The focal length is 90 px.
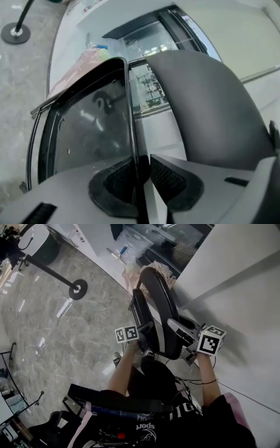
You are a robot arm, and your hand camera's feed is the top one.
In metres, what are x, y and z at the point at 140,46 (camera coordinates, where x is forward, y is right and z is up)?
(0.646, -0.002, 0.580)

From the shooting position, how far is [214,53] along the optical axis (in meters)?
0.337

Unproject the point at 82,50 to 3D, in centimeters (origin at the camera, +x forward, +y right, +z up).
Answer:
(44.6, -39.5, 41.2)

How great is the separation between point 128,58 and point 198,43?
546 millimetres

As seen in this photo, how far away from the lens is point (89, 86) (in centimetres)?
18.0

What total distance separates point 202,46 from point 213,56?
0.332ft

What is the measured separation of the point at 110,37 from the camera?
60.6 cm

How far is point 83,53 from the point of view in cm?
32.0

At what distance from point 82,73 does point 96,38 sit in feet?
1.545

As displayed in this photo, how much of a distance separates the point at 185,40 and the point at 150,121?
0.613 meters

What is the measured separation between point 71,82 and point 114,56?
40.9 cm

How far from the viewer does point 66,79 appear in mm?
366

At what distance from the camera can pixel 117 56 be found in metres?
0.625

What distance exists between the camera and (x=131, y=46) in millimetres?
663

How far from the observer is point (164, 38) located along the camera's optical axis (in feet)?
1.873

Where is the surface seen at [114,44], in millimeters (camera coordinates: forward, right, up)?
(635, -232, 609)

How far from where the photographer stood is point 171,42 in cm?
54.8
